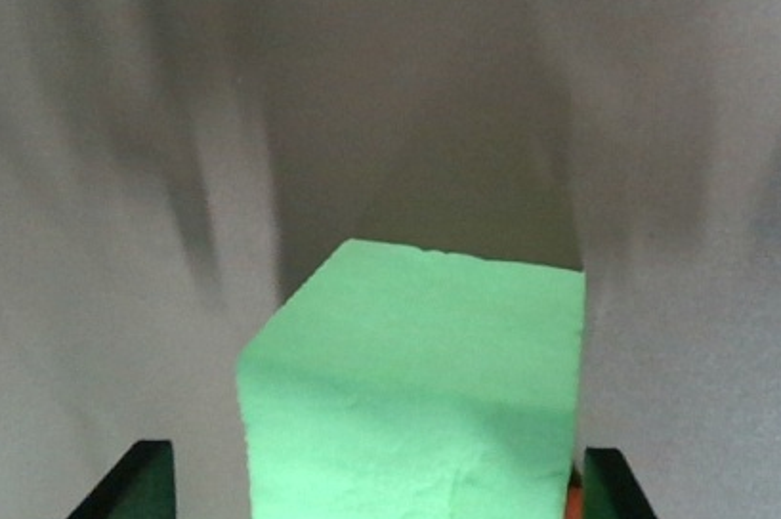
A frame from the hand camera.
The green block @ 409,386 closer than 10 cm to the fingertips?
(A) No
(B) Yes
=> (B)
